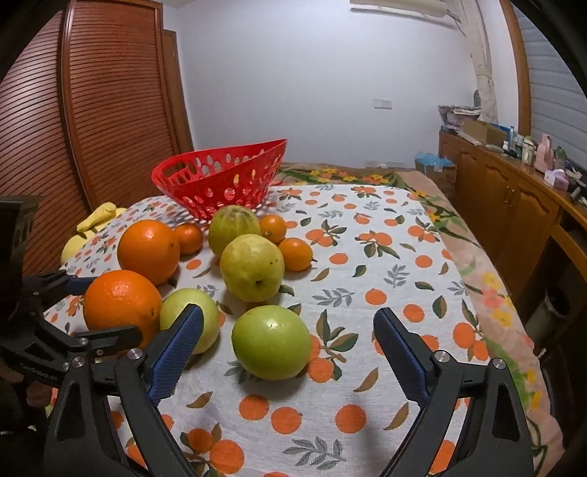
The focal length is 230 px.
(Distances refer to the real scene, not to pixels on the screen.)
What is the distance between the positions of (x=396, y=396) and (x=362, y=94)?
223.5 cm

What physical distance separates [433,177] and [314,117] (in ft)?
3.964

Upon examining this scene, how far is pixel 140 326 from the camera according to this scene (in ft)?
0.445

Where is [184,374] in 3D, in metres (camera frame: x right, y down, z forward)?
(-0.087, 0.109, 0.143)

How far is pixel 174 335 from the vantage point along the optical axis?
0.079 m

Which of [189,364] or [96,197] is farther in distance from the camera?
[96,197]

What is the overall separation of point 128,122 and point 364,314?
1.299 metres

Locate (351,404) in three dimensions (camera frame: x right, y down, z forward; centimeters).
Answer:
(3.9, 11.1, 11.9)

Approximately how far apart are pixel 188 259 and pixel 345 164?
2152 mm

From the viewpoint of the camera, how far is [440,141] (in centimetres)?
173.6

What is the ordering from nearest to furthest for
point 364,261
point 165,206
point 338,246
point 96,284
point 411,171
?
point 96,284 → point 364,261 → point 338,246 → point 165,206 → point 411,171

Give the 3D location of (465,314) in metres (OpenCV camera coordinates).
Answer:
(0.160, 0.068, 0.157)

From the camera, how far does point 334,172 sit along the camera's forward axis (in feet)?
4.460

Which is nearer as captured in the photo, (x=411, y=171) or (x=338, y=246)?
(x=338, y=246)

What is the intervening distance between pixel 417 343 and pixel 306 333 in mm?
77

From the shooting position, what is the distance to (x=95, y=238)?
37.4 centimetres

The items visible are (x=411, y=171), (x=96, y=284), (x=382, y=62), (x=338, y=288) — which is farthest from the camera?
(x=382, y=62)

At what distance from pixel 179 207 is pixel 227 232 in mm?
281

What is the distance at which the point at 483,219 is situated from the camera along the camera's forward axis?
113.3 centimetres

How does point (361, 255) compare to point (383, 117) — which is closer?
point (361, 255)

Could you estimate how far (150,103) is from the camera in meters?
0.949

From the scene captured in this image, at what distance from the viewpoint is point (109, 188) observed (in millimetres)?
785

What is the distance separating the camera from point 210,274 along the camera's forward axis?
25.0cm
